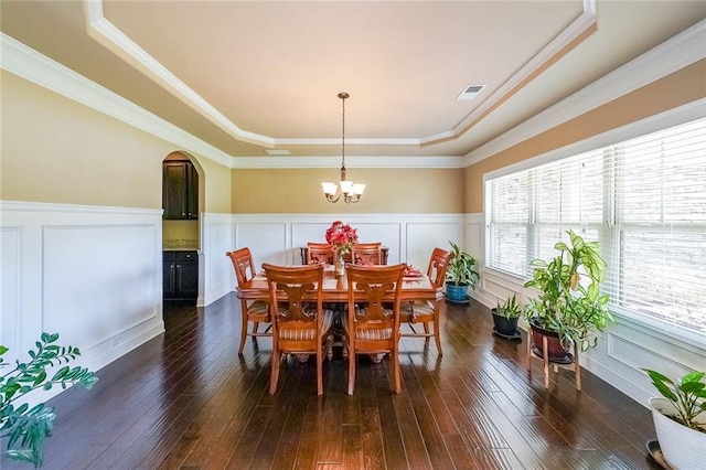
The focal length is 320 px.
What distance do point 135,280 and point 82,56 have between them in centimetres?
215

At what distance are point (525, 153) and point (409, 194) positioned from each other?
2326mm

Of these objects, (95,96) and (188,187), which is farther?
(188,187)

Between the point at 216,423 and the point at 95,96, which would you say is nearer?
the point at 216,423

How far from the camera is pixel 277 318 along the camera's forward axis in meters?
2.52

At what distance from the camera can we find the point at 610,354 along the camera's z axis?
2.68 metres

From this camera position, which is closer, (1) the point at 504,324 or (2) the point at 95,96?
(2) the point at 95,96

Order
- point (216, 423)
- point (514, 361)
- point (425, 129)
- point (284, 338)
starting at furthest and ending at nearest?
point (425, 129), point (514, 361), point (284, 338), point (216, 423)

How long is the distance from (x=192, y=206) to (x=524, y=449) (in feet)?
17.3

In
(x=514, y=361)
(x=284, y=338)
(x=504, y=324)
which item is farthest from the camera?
(x=504, y=324)

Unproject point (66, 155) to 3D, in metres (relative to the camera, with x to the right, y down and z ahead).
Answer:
(-2.32, -0.65, 2.59)

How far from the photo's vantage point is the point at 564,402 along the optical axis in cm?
241

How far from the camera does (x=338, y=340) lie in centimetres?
336

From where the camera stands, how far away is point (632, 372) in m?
2.47

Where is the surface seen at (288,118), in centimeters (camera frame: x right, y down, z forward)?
(-82, -148, 406)

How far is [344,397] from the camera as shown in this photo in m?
2.48

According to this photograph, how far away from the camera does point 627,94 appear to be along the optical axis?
251cm

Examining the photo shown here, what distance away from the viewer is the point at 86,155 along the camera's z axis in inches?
109

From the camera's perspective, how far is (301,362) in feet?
10.1

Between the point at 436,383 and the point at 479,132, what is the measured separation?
3.28 meters

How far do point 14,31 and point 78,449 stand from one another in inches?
104

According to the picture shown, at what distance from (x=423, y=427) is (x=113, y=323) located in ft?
9.82

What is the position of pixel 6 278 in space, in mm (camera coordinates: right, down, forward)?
(-2333, 293, 2145)
